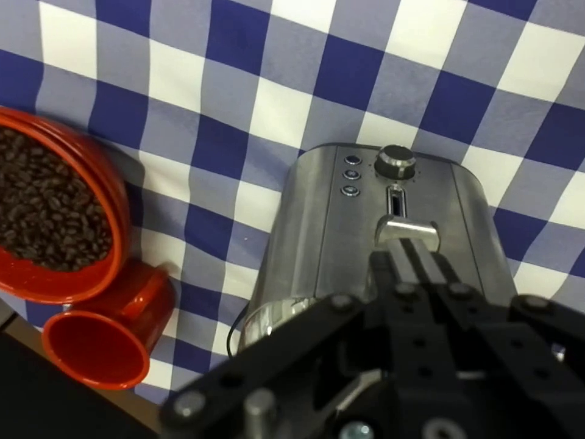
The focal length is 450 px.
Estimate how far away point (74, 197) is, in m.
0.351
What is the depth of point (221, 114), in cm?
33.2
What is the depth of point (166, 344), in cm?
47.3
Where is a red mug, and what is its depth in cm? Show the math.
Location: (99, 337)
Opposite edges: (94, 296), (148, 370)
Span in the image = √((148 - 94)² + (370 - 296)²) = 92 px
Actual span ≈ 7.6 cm
Depth = focal length · actual span / span in the image = 450 · 7.6 / 92 = 37.2 cm
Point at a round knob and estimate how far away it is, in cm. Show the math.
Location: (395, 163)
Opposite edges: (376, 159), (414, 164)
Span in the image = √((414 - 376)² + (164 - 159)²) = 38 px
Actual span ≈ 2.4 cm
Depth = focal length · actual span / span in the image = 450 · 2.4 / 38 = 28.4 cm
